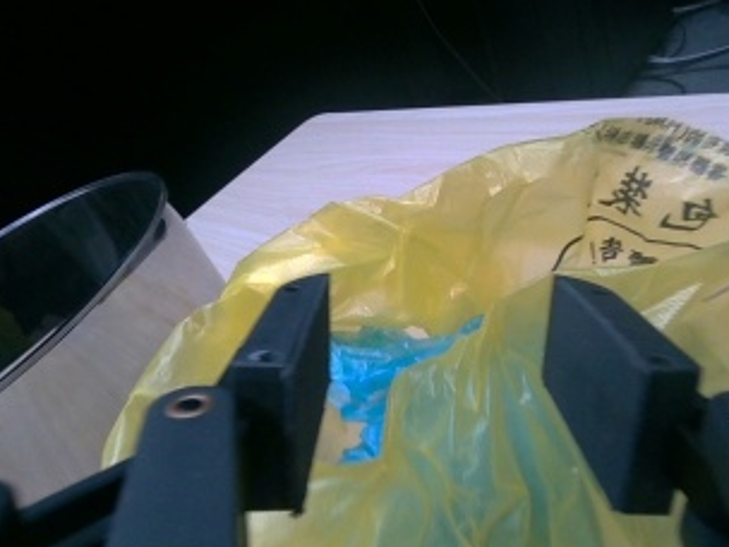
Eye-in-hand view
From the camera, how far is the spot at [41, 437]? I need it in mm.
About 153 millimetres
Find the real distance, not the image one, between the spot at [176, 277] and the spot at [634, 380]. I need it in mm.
About 157 millimetres
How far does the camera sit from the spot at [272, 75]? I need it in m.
About 1.194 metres
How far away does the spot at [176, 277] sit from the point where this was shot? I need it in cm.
About 18.6 centimetres
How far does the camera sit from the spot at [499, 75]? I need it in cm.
About 137.8 centimetres
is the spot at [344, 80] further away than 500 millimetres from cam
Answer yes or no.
Yes
